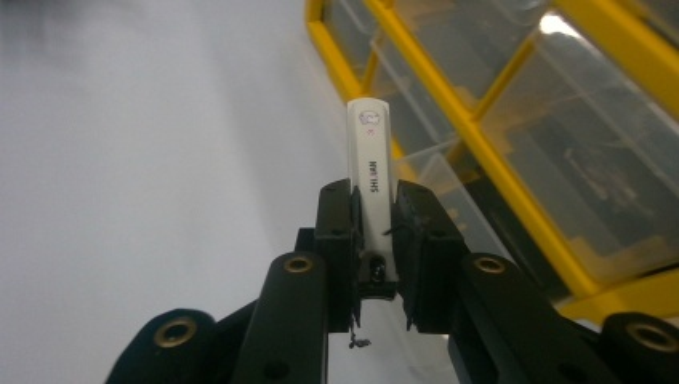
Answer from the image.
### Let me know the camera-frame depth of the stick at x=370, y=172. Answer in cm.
9.6

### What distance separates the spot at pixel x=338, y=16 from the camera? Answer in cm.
36.8

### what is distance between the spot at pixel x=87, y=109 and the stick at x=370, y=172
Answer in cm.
35.2

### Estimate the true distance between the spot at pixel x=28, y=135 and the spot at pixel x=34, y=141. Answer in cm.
1.0

